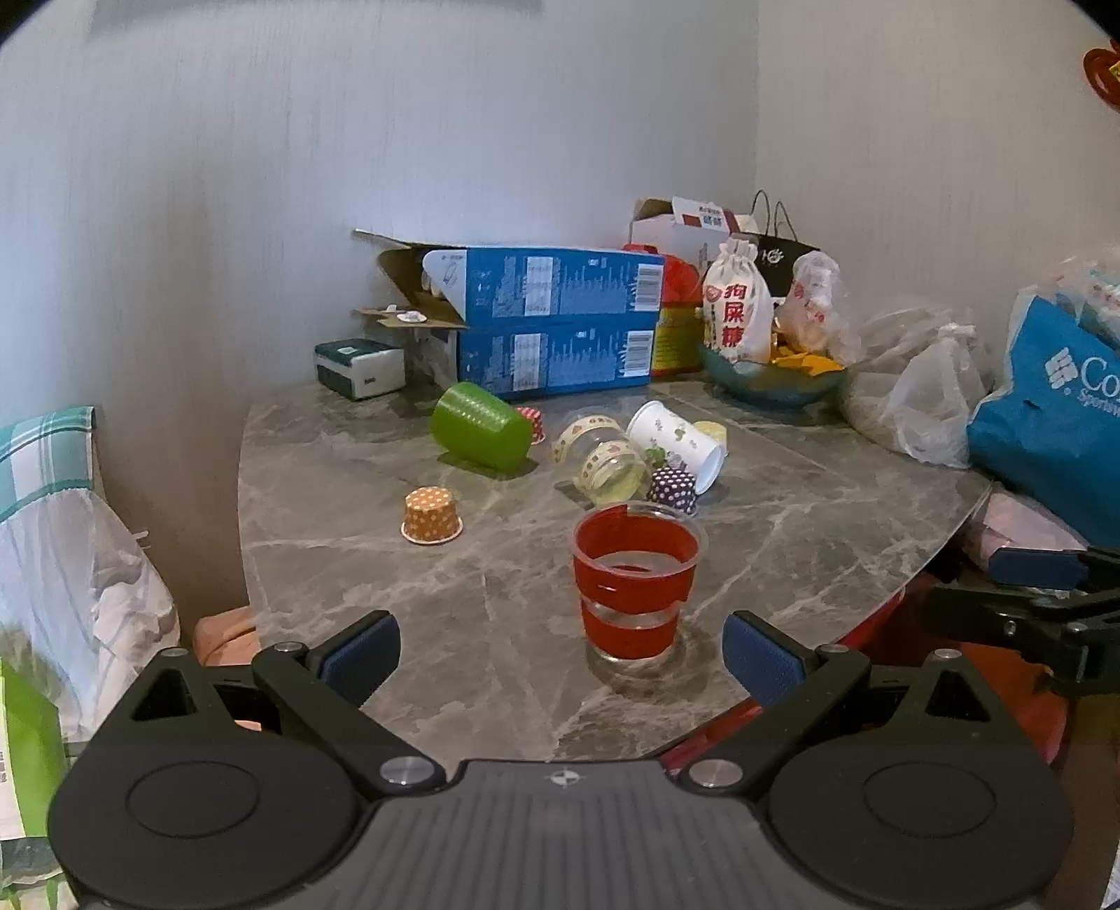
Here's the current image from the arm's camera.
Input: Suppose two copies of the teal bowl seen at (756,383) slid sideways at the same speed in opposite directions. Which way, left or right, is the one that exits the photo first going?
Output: right
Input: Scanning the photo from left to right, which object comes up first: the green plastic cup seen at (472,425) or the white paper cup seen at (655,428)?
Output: the green plastic cup
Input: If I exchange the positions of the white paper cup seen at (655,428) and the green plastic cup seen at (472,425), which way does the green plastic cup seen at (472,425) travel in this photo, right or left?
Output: right
